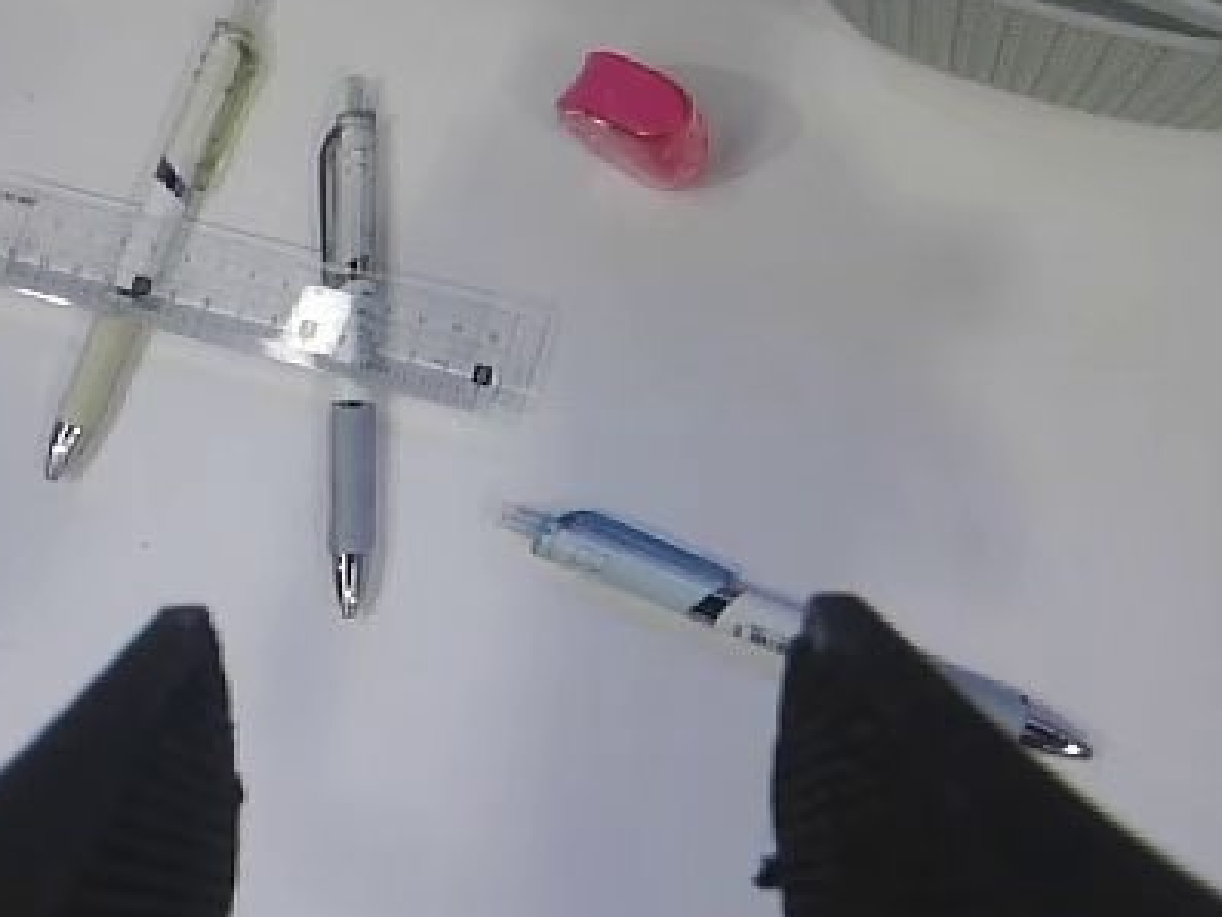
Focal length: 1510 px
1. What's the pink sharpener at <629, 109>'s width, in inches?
1.5 in
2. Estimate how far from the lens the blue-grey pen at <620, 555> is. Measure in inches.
14.8 in
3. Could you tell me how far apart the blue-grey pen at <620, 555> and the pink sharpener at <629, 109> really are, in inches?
4.4 in
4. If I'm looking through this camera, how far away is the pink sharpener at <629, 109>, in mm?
378 mm
